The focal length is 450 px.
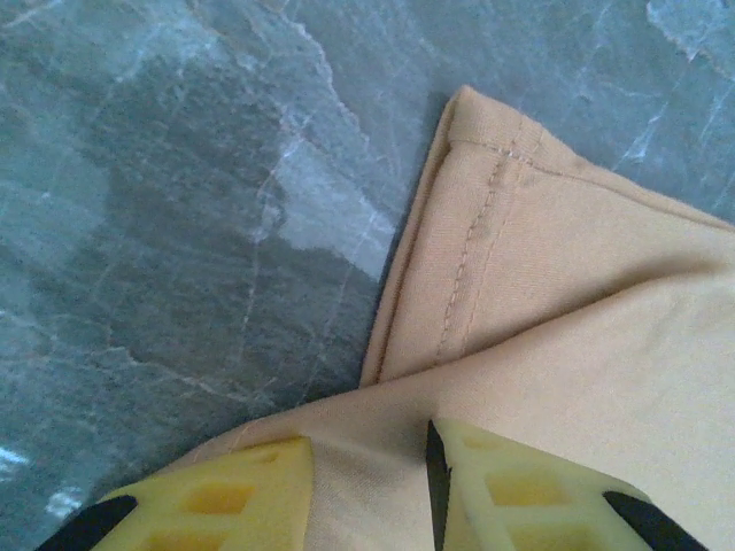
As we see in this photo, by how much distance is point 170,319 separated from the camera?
0.079 metres

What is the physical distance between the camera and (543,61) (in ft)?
0.295

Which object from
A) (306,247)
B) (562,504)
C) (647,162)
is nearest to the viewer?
(562,504)

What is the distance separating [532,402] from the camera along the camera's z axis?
0.112 meters

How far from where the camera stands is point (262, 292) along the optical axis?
0.274 feet

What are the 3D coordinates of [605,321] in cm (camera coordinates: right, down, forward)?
(6.0, 1.1, 11.1)

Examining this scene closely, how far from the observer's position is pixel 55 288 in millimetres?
72

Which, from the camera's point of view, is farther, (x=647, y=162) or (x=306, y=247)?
(x=647, y=162)

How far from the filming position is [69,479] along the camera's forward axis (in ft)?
0.266

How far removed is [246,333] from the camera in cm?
8.5

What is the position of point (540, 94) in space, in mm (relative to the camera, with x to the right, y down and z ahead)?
(36, -37, 92)

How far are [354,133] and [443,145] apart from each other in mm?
18

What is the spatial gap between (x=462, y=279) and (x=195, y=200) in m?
0.054

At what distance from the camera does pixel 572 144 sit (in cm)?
9.8

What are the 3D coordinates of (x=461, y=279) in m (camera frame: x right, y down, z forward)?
(0.021, 0.001, 0.094)

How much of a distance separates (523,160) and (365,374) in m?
0.055

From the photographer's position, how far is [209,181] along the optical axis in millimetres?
75

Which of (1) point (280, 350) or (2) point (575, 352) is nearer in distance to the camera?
(1) point (280, 350)

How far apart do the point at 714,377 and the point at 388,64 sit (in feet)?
0.453

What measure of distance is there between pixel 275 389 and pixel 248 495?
0.084 ft

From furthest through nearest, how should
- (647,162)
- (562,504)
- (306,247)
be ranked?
1. (647,162)
2. (306,247)
3. (562,504)

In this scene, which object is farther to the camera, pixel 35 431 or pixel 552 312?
pixel 552 312

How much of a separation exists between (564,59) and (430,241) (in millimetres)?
47
